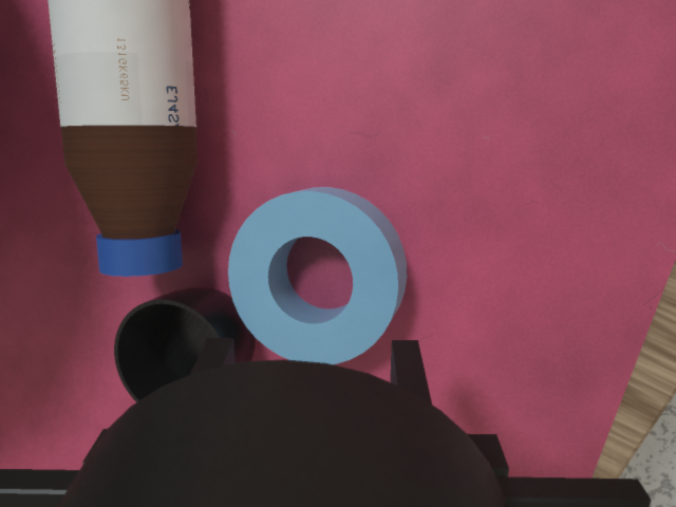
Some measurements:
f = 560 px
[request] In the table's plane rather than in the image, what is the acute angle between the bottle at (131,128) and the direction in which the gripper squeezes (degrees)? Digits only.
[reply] 89
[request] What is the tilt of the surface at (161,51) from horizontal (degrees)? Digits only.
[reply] 65
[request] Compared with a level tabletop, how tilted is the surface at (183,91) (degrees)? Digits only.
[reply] 88
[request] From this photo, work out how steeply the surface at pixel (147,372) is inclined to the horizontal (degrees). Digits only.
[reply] 87
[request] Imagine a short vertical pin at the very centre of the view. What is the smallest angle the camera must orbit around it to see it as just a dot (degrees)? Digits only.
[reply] 19
